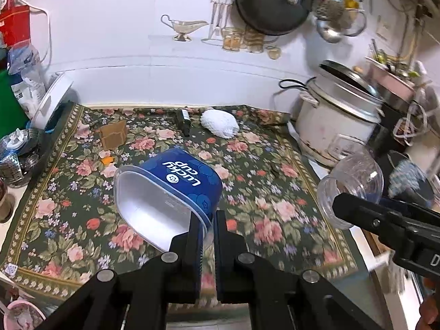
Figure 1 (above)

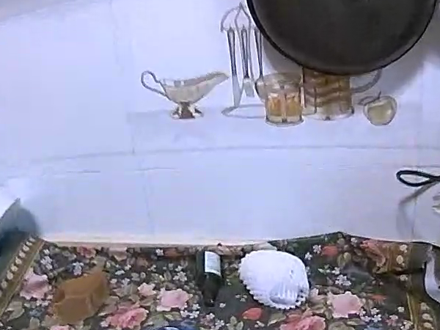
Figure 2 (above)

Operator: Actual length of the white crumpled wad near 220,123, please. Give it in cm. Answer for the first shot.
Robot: The longest visible dimension of the white crumpled wad near 220,123 is 11.5 cm.
